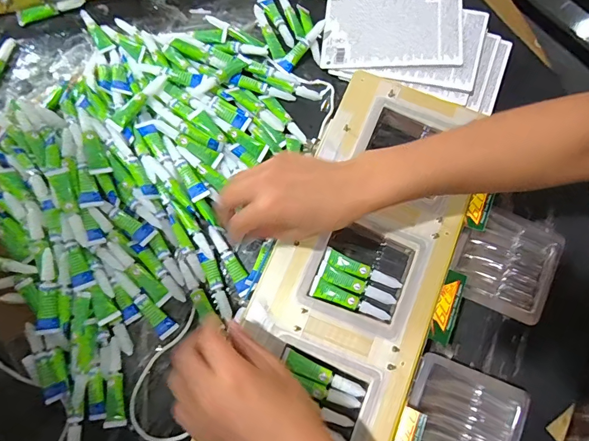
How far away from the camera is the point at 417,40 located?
1.523 feet

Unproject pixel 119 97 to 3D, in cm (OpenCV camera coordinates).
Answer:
(-19.2, -13.8, 47.0)

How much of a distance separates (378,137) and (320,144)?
0.649 ft

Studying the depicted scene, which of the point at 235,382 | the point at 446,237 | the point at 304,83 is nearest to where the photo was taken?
the point at 235,382

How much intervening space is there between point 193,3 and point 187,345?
42.8 cm

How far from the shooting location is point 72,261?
16.82 inches

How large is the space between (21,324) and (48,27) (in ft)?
1.199

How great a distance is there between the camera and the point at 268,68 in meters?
0.486

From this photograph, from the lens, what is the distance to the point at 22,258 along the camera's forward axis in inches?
17.59

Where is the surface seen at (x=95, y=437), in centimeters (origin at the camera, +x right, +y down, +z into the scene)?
(-18.6, 20.7, 40.7)

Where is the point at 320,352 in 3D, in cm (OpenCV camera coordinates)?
(2.6, 12.4, 37.7)

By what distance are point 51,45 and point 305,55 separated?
1.040ft

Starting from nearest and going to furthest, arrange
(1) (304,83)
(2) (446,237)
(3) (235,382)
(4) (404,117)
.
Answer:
(3) (235,382), (2) (446,237), (4) (404,117), (1) (304,83)

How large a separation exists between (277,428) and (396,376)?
5.35 inches

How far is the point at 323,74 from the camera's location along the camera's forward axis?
0.489 meters

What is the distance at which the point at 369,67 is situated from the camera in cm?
47.2

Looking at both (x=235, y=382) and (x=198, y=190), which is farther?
(x=198, y=190)

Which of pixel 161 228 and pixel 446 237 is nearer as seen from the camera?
pixel 446 237

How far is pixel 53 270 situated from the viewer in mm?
426

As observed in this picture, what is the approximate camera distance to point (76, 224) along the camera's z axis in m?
0.428

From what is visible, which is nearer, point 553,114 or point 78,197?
point 553,114

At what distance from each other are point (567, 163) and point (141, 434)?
0.454m

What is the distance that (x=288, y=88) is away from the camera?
1.578 ft
